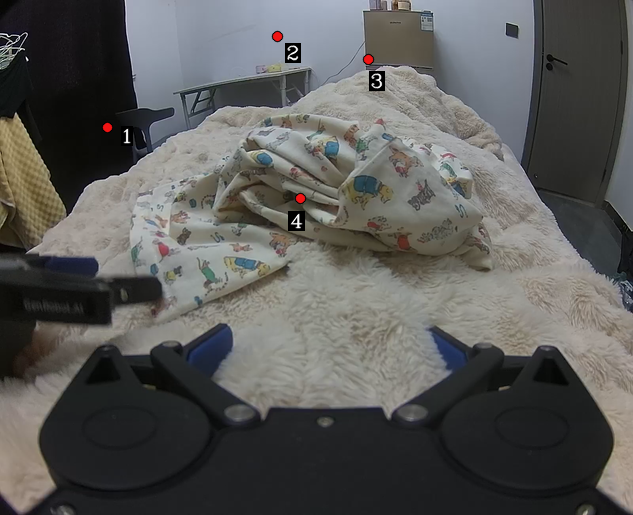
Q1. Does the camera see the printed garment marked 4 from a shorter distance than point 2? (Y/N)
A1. Y

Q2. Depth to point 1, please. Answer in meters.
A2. 1.35

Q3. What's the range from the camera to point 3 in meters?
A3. 1.36

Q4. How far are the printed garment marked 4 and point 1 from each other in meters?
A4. 1.96

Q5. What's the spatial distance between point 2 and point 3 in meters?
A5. 0.87

